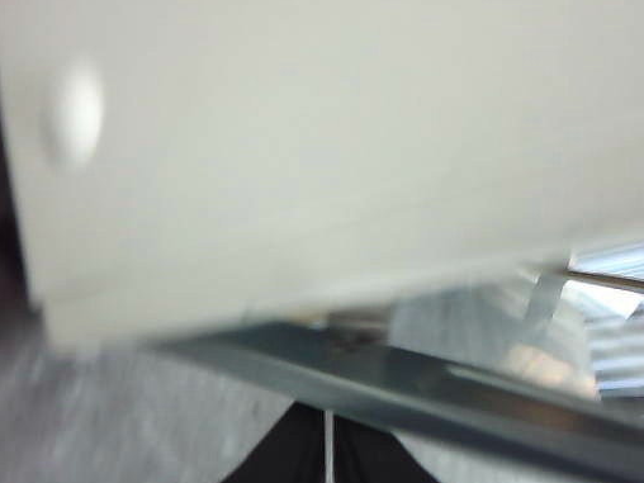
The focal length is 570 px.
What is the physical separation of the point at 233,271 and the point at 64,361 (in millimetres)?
96

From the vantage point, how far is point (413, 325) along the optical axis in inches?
14.85

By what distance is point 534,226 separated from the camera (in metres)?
0.08

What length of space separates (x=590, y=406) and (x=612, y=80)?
0.146 feet

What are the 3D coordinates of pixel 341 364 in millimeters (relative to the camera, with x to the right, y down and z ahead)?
(3, 20, 94)

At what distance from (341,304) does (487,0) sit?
0.05 meters

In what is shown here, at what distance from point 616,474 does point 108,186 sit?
0.10 metres

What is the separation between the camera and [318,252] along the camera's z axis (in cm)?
9.4

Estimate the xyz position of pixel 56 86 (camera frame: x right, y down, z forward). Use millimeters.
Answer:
(-52, -30, 115)

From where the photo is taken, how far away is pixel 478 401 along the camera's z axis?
0.08 meters

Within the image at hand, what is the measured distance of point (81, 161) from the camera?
113 mm

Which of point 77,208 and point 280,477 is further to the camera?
point 77,208

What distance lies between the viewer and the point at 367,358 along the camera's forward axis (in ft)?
0.32

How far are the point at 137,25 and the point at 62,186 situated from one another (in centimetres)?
3.5

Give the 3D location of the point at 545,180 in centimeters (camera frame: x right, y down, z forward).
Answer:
(3.1, -0.8, 7.9)

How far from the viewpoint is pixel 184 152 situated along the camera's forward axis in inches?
4.08

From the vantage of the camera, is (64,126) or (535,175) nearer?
(535,175)

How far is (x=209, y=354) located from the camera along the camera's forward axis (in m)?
0.10

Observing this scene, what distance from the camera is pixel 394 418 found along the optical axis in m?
0.09

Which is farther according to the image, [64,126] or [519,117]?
[64,126]

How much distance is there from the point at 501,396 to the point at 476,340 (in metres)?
0.40
